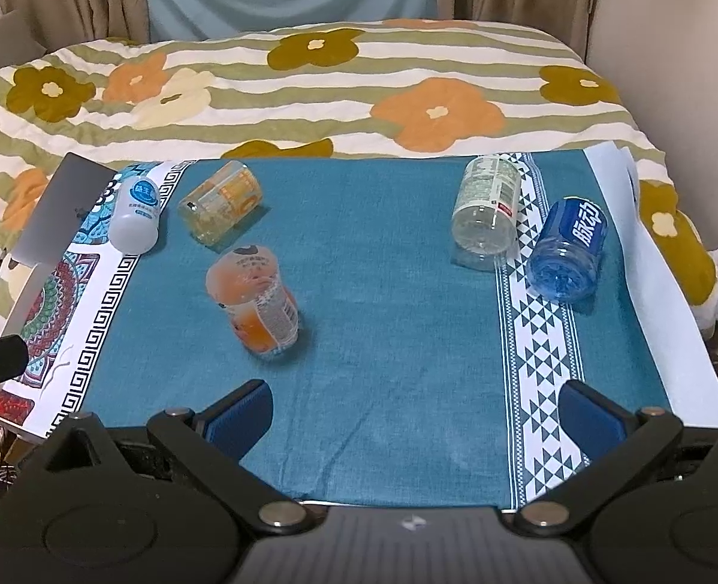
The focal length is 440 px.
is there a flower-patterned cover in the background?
yes, there is
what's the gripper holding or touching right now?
The gripper isn't holding anything; its jaws are open and empty.
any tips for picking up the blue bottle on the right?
Grip it gently around the middle of its body so the thin plastic doesn't crush or roll away.
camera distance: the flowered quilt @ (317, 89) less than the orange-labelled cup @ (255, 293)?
No.
